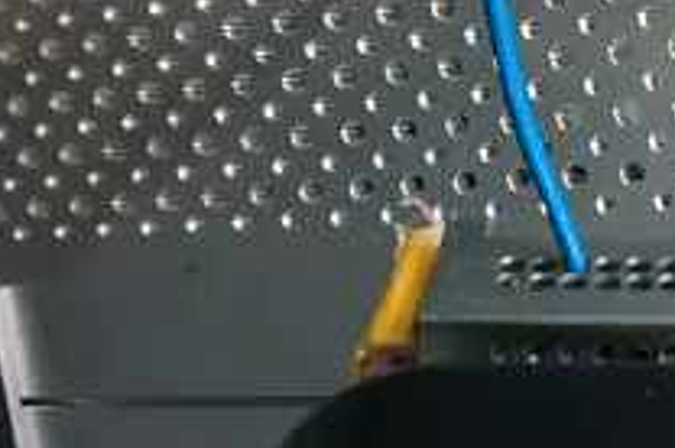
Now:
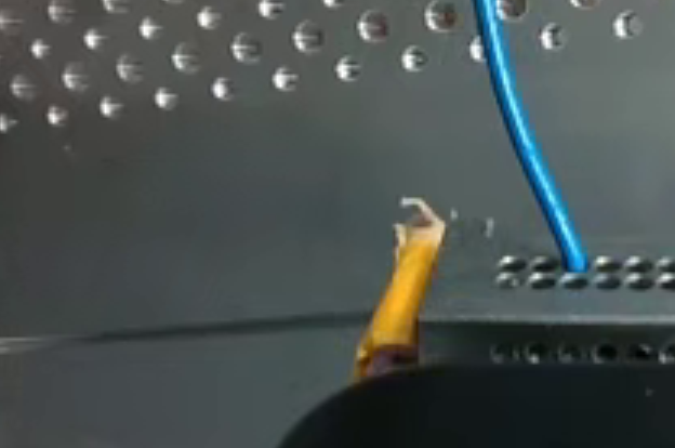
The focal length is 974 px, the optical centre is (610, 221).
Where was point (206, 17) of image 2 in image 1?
[276, 164]
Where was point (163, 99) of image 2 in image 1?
[238, 223]
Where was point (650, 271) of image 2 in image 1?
on the gripper
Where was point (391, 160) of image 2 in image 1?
hidden
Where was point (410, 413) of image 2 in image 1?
on the gripper
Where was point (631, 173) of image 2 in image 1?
hidden
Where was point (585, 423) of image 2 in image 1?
on the gripper
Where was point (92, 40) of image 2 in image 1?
[182, 172]
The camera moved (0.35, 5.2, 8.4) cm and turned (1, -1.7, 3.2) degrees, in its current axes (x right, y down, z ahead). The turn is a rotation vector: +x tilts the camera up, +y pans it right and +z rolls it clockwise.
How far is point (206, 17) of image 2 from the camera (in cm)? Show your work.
In image 1: (276, 164)
Lens distortion: small
Corrected for the turn = (276, 164) rotated by (-1, 1.7, -3.2) degrees = (306, 199)
Shift in y = 199 − 17 = 182 px
Pixels from centre = 199 − 221 = -22 px
Depth = (focal length × move down − pixels from centre × move ahead) ÷ shift = (974 × 5.2 − (-22) × 8.4) ÷ 182 = (5064.8 − (-184.8)) ÷ 182 = 5249.6 ÷ 182 = 28.8 cm
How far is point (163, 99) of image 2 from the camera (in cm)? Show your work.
In image 1: (238, 223)
Lens distortion: small
Corrected for the turn = (238, 223) rotated by (-1, 1.7, -3.2) degrees = (272, 260)
Shift in y = 260 − 99 = 161 px
Pixels from centre = 260 − 221 = 39 px
Depth = (focal length × move down − pixels from centre × move ahead) ÷ shift = (974 × 5.2 − 39 × 8.4) ÷ 161 = (5064.8 − 327.6) ÷ 161 = 4737.2 ÷ 161 = 29.4 cm
